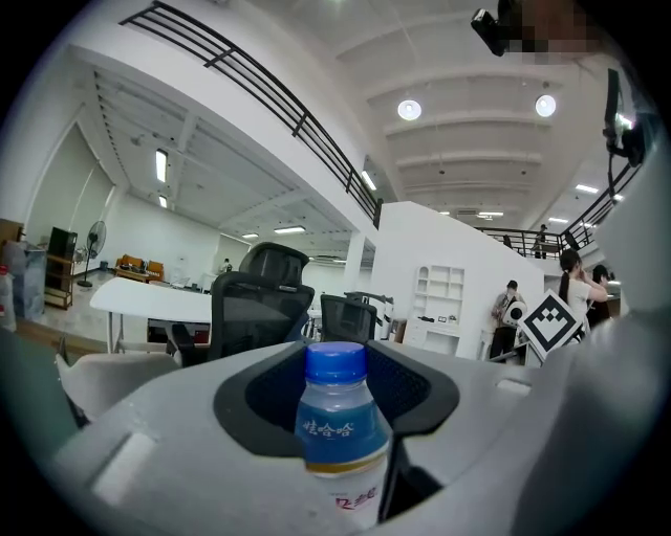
point <429, 238> or point <380, 162> nearer camera: point <429, 238>
direct distance point <222, 206>–point <380, 162>: 4.81 metres
camera range to point <445, 327>: 2.47 metres
deeper object, point <225, 140> vs point <458, 144>: point <458, 144>
